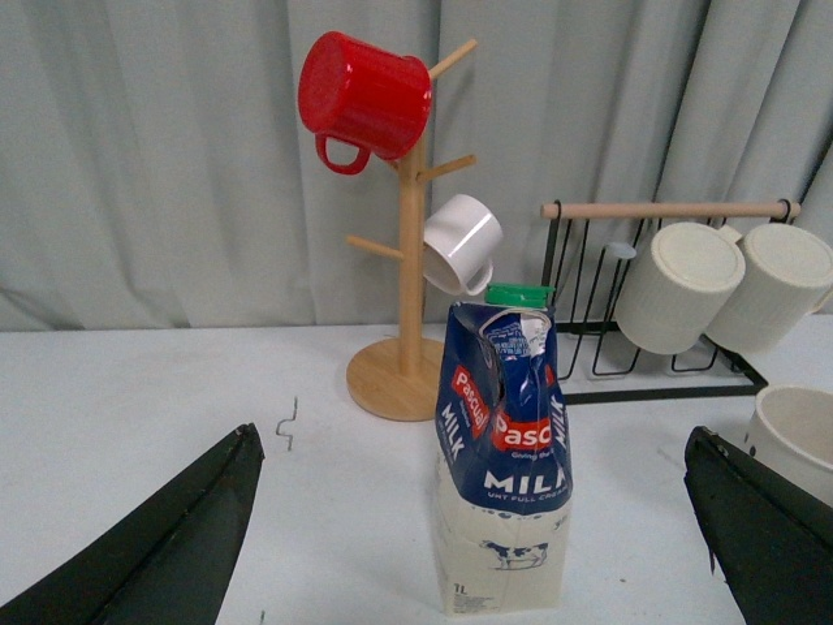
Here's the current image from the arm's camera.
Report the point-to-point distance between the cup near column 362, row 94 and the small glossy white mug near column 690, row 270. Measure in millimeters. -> About 282 mm.
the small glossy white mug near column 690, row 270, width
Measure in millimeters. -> About 76 mm.
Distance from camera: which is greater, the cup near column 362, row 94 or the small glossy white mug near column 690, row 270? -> The small glossy white mug.
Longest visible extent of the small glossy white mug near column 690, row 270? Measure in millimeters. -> About 115 mm.
